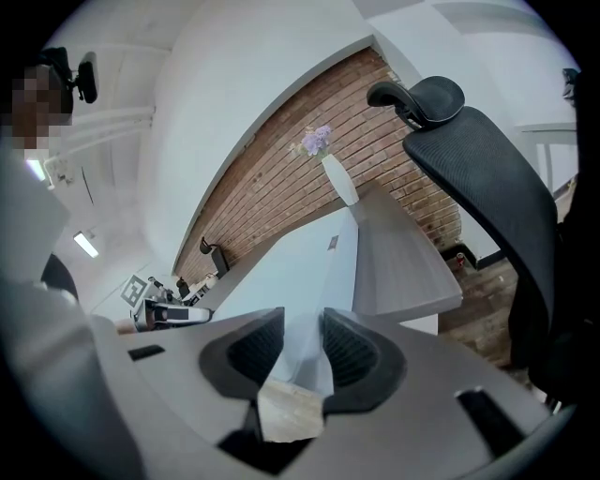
Please give distance of the surface at (x=370, y=334) from the surface at (x=378, y=208). (Unit: mm) Answer: 364 mm
Give an estimate of the distance between the surface at (x=392, y=261) and the surface at (x=272, y=208). (Unit: mm) Answer: 1034 mm
Checking: how far is the surface at (x=392, y=261) from my camera right now (mm)? Answer: 170 mm
Give me the direct distance from the surface at (x=234, y=246) to the surface at (x=340, y=132). (Unit: mm) Answer: 1468 mm
Work out how far the surface at (x=230, y=192) is from the camera's viewpoint. (Unit: mm) Answer: 1174 mm
I want the depth gap: how far behind the surface at (x=272, y=208) is the surface at (x=234, y=246) (mm)? Answer: 422 mm
Quick one: the surface at (x=378, y=208) or the surface at (x=340, y=132), which is farther out from the camera? Answer: the surface at (x=340, y=132)
